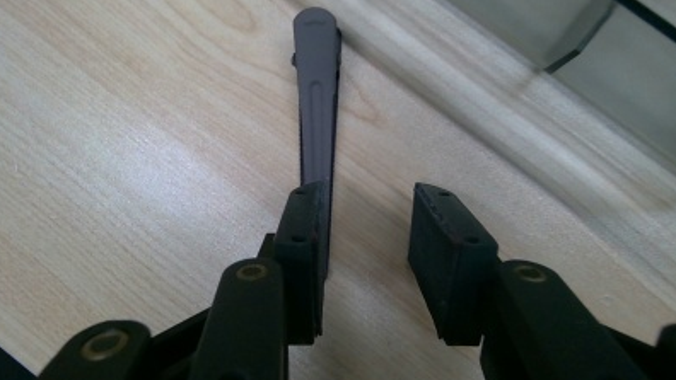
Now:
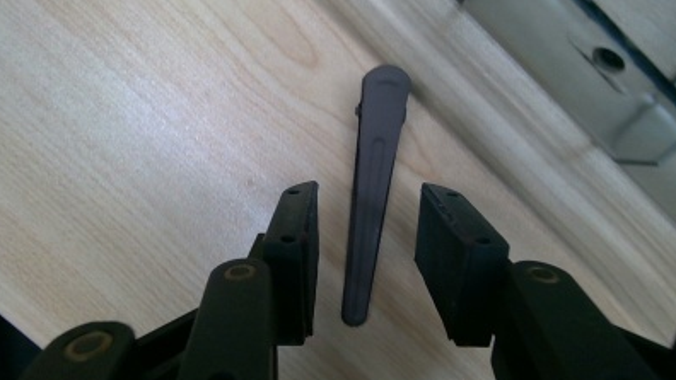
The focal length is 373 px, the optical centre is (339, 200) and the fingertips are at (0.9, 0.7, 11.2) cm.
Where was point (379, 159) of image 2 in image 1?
[319, 102]
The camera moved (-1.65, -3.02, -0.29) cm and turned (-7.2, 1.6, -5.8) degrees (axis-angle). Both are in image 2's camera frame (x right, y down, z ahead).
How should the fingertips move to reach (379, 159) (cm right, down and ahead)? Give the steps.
Match in image 1: (319, 102)
Lens distortion: small
With the camera's turn undone = (319, 102) rotated by (7.2, -1.6, 5.8) degrees = (320, 48)
Shift in y = 48 - 159 = -111 px
Pixels from centre = 48 - 200 = -152 px
Depth = (focal length * move down - pixels from centre * move ahead) / shift = (373 * (-3.02) - (-152) * (-0.29)) / (-111) = (-1126.46 - 44.08) / (-111) = -1170.54 / (-111) = 10.5 cm
Right of the camera = (x - centre x) * depth / focal length = (379 - 339) * 10.5 / 373 = 1.1 cm
Down from the camera = (y - centre y) * depth / focal length = (159 - 200) * 10.5 / 373 = -1.2 cm
From the fingertips = (right, down, depth) - fingertips = (1.1, -1.2, 10.5) - (0.9, 0.7, 11.2) = (0.2, -1.9, -0.7) cm
Would closing now pinch that exact spot? no
